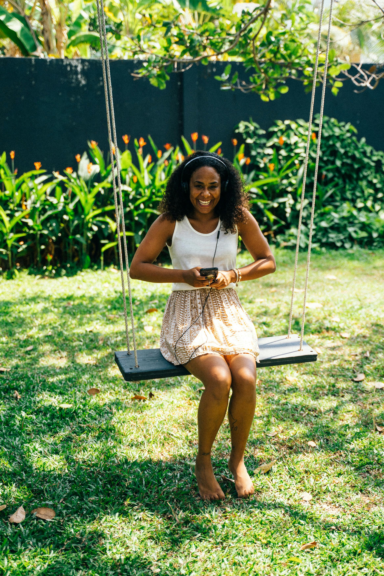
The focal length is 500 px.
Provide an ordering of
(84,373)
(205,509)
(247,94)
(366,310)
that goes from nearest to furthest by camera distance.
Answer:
(205,509) → (84,373) → (366,310) → (247,94)

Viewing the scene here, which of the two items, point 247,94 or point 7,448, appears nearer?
point 7,448

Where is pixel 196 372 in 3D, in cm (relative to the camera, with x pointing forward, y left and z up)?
(230, -2, -39)

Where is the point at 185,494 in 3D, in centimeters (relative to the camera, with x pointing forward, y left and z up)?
(232, 3, -96)

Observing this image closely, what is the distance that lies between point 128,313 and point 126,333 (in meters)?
2.05

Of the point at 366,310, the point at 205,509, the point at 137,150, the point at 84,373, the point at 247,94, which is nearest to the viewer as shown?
the point at 205,509

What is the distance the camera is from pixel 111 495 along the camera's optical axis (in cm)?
229

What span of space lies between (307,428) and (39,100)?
589 centimetres

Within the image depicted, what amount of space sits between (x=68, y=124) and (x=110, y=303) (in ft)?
10.8

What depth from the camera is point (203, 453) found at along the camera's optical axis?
7.59 ft

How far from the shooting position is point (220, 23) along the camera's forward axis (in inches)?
162

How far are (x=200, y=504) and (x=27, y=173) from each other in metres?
5.15

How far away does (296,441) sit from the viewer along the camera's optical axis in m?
2.75

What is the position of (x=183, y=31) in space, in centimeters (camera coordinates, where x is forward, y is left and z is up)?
(411, 7, 211)

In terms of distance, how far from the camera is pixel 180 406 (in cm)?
310

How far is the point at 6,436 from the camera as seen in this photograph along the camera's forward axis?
8.87ft

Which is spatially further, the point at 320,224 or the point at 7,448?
the point at 320,224

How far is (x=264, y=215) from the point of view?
7324 mm

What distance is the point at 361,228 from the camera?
24.6ft

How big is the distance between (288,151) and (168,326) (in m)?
5.73

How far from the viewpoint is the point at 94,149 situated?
253 inches

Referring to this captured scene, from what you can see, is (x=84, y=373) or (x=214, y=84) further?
(x=214, y=84)

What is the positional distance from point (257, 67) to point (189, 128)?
3637 mm
